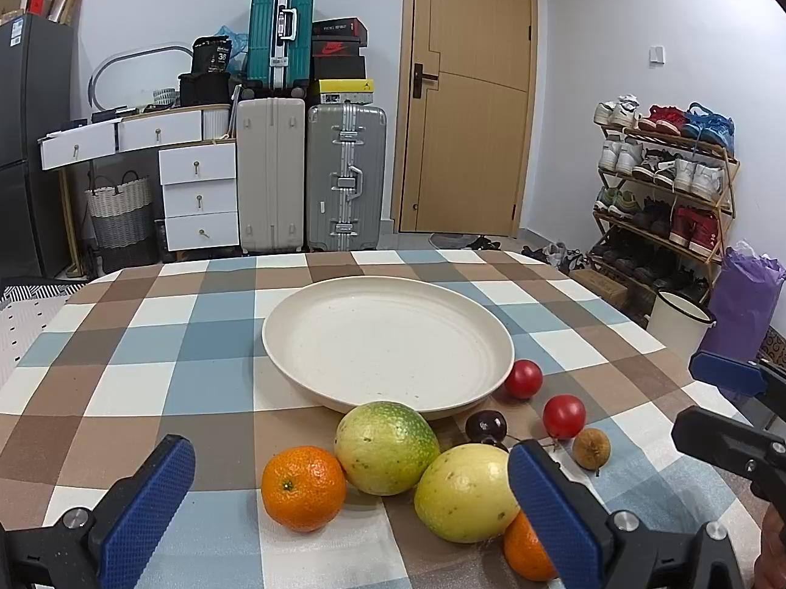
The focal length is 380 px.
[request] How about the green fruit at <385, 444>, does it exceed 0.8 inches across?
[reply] Yep.
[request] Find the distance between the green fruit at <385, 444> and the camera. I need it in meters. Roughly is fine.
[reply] Around 0.19 meters.
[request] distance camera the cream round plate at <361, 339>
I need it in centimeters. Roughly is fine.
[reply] 36 centimeters from the camera.
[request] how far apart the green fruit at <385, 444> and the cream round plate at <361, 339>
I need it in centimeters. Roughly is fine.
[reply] The distance is about 18 centimeters.
